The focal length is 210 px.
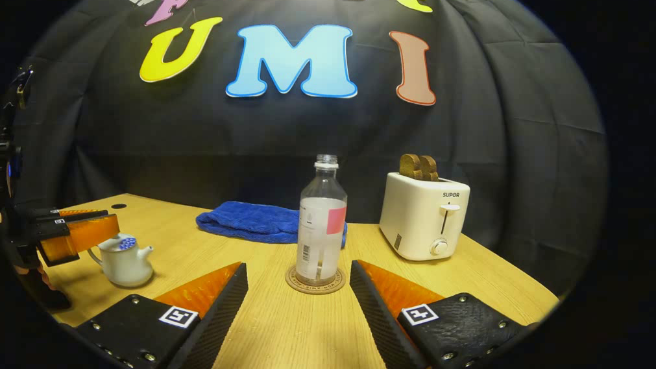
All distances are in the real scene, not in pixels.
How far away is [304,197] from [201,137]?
439mm

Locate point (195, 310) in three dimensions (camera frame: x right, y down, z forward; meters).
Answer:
(-0.061, 0.073, 0.067)

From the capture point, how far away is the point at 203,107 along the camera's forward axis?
46.9 centimetres

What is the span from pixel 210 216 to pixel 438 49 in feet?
3.139

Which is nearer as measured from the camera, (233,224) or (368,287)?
(368,287)

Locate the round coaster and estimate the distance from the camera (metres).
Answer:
[316, 290], 0.248 metres

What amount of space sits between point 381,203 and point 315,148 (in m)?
0.254

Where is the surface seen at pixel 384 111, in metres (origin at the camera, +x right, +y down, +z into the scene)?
(0.164, -0.228, 0.530)

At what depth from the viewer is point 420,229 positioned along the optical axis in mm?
322

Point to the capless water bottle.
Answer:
(322, 230)

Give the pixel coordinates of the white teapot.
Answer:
(126, 264)

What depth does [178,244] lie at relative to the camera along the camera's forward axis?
0.304 metres

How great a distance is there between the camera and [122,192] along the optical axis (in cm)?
46.8

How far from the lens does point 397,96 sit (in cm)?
53.0

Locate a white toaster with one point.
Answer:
(425, 214)

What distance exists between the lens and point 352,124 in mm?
524

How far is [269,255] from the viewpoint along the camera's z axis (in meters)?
0.340

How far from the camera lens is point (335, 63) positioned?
49.2cm

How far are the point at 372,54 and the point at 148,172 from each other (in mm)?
845

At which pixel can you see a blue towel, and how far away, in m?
(254,222), 0.411 m

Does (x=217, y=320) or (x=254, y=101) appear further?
(x=254, y=101)

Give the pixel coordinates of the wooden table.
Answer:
[283, 340]

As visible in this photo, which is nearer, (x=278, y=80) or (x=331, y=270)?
(x=331, y=270)
